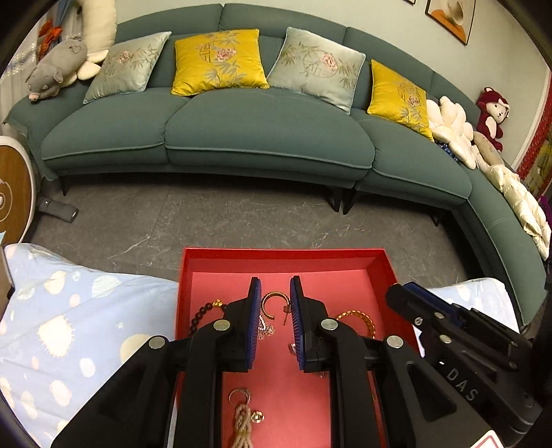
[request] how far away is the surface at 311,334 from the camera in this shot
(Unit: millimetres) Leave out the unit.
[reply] 74
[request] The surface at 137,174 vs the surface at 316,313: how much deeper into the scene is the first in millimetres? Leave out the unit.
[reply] 794
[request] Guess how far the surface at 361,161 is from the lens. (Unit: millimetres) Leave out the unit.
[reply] 661
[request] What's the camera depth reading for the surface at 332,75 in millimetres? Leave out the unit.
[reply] 753
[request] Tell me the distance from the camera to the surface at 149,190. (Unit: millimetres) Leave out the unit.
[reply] 831
